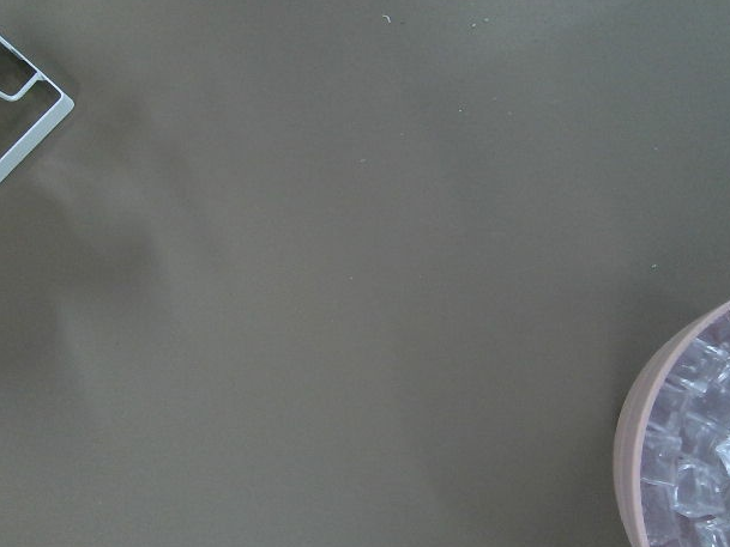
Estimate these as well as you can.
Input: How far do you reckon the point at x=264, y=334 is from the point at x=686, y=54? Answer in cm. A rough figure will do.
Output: Best guess: 34 cm.
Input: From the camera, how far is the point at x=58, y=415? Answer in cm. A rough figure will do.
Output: 35 cm from the camera.
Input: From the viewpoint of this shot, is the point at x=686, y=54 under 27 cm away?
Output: No
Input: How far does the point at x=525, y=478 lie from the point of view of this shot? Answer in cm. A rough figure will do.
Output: It's about 34 cm away.
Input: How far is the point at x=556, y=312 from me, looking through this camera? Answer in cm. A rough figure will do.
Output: It's 36 cm away.
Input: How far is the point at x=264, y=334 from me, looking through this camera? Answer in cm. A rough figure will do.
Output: The point at x=264, y=334 sits about 36 cm away.
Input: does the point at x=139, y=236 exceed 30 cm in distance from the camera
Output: Yes
